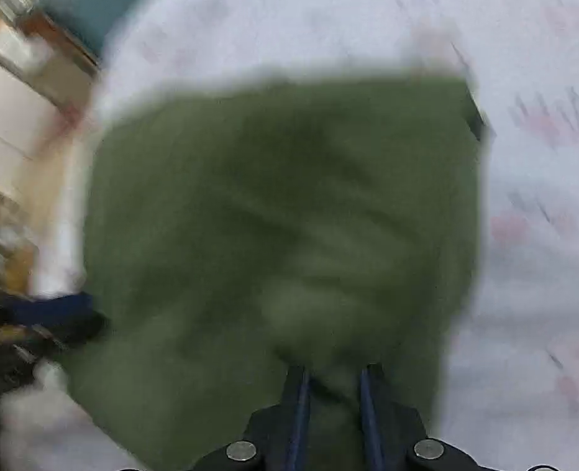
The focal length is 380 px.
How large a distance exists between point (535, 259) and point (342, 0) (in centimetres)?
33.9

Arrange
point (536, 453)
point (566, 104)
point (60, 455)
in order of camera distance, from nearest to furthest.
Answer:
point (536, 453), point (566, 104), point (60, 455)

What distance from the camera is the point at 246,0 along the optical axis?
45.7 cm

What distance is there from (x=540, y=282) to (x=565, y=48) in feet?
0.618

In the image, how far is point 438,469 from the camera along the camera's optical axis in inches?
2.50

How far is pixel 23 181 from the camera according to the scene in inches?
83.36

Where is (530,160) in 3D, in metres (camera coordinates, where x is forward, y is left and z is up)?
(0.190, -0.139, 0.048)

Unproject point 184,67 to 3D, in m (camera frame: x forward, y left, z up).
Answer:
(0.447, 0.139, 0.218)

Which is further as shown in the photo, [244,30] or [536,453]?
[244,30]

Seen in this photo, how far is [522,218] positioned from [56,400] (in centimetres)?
42.8

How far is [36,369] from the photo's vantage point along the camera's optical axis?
0.175 metres

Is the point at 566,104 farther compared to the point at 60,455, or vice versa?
the point at 60,455

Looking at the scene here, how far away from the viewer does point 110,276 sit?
22.0 cm

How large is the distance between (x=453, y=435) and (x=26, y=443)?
1.485 feet

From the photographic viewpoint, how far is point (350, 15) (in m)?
0.340

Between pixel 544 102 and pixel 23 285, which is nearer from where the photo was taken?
pixel 544 102

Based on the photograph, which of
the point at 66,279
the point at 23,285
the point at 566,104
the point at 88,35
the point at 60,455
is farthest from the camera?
the point at 23,285

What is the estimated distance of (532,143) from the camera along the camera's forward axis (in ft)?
0.635

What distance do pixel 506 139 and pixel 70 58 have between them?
643mm

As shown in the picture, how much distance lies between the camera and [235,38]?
1.380 feet

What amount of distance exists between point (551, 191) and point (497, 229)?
0.041 metres

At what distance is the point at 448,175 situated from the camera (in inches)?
5.16

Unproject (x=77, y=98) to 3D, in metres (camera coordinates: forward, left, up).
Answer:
(0.907, 0.600, 0.396)
